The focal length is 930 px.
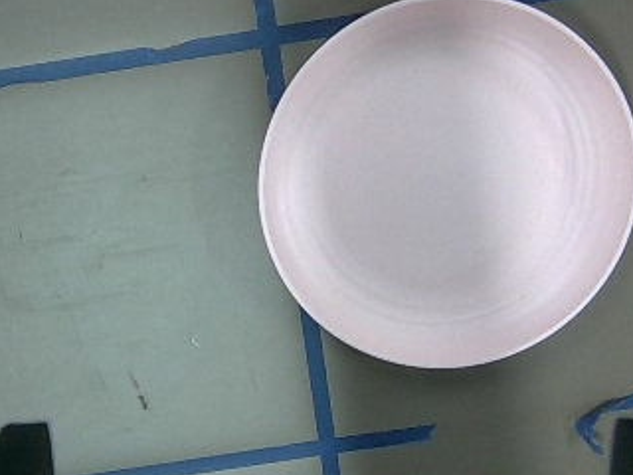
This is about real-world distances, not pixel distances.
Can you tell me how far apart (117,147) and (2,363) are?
14.1 cm

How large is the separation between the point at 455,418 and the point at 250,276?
0.146 metres

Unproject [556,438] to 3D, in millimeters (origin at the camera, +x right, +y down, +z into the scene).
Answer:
(139, 116, 549)

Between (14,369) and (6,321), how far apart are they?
1.12 inches

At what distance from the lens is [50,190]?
1.612ft

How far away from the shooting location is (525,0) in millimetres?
483

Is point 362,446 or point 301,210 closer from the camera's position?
point 301,210

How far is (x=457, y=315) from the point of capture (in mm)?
515

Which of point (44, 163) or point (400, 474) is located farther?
point (400, 474)

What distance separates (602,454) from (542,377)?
0.062 meters

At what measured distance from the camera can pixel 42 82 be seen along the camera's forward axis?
1.564 ft

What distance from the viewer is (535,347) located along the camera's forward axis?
1.749 feet

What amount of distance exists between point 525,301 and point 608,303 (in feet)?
0.173

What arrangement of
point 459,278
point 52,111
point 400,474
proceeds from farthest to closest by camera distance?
1. point 400,474
2. point 459,278
3. point 52,111

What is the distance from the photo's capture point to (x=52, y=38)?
0.471 m

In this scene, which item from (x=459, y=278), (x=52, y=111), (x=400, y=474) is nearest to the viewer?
(x=52, y=111)

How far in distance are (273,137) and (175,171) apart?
62 mm

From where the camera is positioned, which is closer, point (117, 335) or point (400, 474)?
point (117, 335)

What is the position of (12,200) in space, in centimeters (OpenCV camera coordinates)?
(-16.4, -2.0, 49.1)

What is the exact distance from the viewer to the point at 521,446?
54.8 cm

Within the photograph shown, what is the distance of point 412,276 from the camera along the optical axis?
511 mm

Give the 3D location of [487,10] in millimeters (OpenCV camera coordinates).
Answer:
(84, -112, 460)

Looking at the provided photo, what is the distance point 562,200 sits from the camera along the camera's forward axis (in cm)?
50.5
